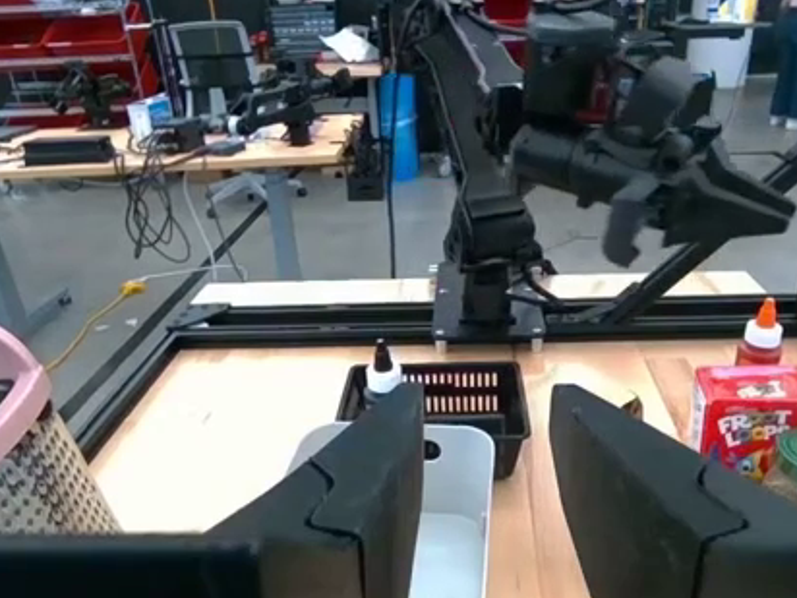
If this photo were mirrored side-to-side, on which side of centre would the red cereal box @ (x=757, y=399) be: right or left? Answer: Left.
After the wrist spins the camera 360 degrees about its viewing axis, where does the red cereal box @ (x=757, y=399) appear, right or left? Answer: Right.
